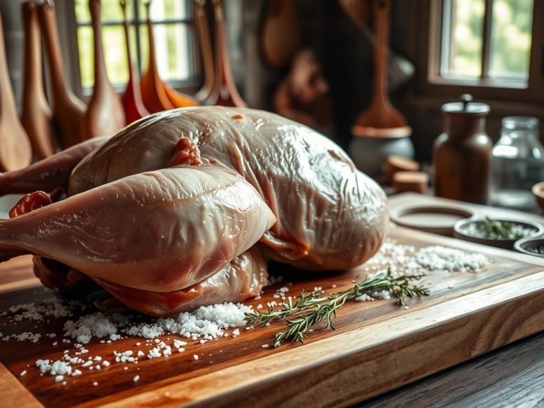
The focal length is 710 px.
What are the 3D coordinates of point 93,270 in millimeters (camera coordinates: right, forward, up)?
(-208, 817, -78)

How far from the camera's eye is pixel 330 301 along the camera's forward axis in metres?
0.94

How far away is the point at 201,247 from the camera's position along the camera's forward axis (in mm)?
846

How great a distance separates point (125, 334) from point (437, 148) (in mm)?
1076

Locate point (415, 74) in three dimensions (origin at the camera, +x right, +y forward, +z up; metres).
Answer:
(0.49, 2.42, 0.44)

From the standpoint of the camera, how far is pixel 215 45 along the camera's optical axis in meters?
2.27

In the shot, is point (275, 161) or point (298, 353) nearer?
point (298, 353)

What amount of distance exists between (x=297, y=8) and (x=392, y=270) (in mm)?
1613

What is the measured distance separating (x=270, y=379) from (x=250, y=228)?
0.74ft

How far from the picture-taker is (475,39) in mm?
2271

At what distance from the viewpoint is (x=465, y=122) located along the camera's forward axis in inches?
65.8

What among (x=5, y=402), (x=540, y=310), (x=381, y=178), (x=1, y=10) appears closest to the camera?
(x=5, y=402)

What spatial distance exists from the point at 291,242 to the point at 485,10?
147 cm

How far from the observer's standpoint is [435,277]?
1.09 metres

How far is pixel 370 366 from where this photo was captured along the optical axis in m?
0.83

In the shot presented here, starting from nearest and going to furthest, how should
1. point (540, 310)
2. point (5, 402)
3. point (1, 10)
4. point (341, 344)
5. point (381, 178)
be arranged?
1. point (5, 402)
2. point (341, 344)
3. point (540, 310)
4. point (1, 10)
5. point (381, 178)

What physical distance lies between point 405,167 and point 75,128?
0.92 m

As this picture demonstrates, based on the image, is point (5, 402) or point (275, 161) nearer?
point (5, 402)

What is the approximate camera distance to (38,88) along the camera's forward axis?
1.71m

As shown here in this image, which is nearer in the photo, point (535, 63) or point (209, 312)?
point (209, 312)

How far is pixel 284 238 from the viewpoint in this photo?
3.37 feet

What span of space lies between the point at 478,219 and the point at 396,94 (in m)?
1.14

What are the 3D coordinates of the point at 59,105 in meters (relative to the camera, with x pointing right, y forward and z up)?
(-0.53, 1.73, 0.24)
